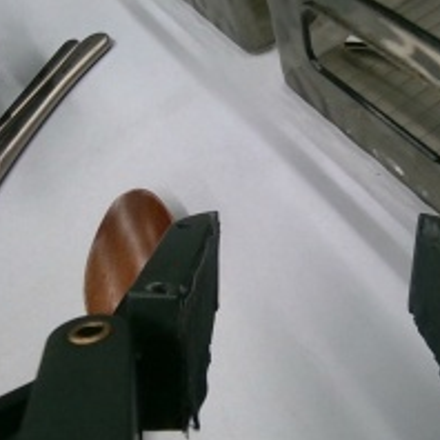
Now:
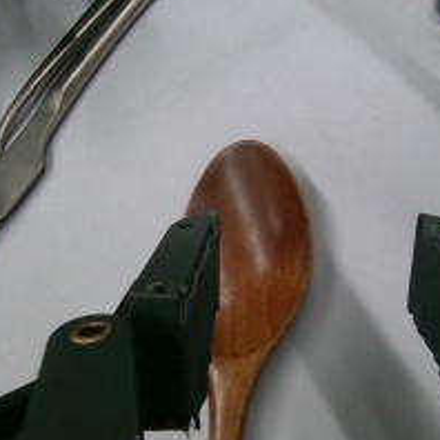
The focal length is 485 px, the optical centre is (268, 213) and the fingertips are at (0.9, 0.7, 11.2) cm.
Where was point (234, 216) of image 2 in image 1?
[129, 247]
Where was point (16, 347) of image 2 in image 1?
out of view
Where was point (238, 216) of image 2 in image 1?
[131, 247]
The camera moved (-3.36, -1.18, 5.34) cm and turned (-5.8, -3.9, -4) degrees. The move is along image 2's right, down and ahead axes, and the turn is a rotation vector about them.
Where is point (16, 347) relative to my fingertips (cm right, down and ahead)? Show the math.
Same point in image 1: out of view, so can't triangulate
Depth by eye: about 15.8 cm
Right of the camera = (x - centre x) * depth / focal length = (16 - 268) * 15.8 / 485 = -8.2 cm
Down from the camera = (y - centre y) * depth / focal length = (347 - 213) * 15.8 / 485 = 4.4 cm
Offset = (right, down, depth) - fingertips = (-8.2, 4.4, 15.8) - (0.9, 0.7, 11.2) = (-9.1, 3.7, 4.6) cm
Is that point where the fingertips would close? no
